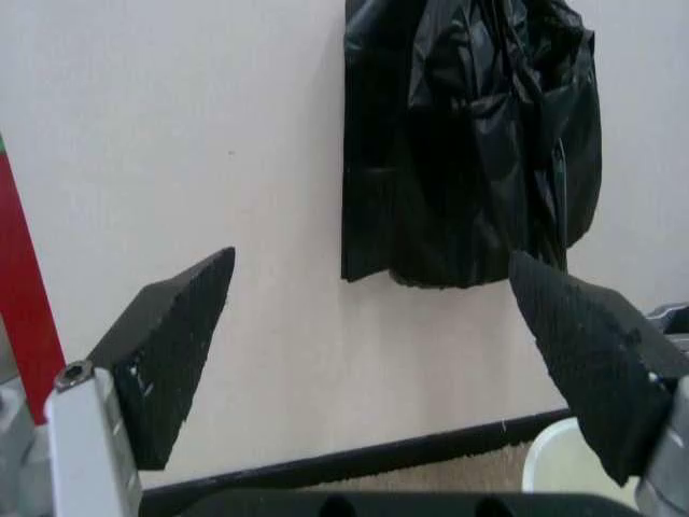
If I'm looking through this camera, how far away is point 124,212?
48 cm
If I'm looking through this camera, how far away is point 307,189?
52 cm
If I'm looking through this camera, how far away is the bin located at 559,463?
43 cm
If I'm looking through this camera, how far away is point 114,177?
46 cm
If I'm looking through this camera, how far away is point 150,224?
49 cm
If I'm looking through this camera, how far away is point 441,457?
72 cm
